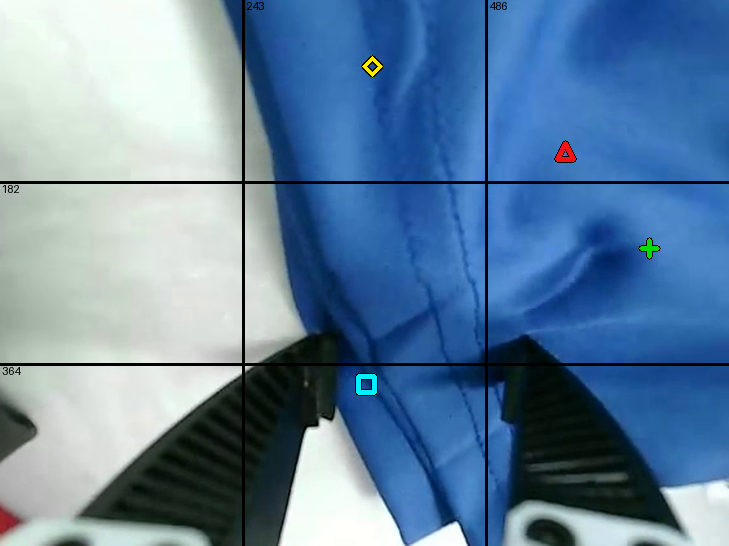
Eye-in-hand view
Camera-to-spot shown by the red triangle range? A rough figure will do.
10 centimeters
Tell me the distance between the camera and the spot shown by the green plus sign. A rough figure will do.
11 centimeters
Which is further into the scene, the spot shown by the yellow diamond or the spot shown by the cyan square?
the spot shown by the cyan square
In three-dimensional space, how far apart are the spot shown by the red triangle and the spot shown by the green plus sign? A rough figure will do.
3 centimeters
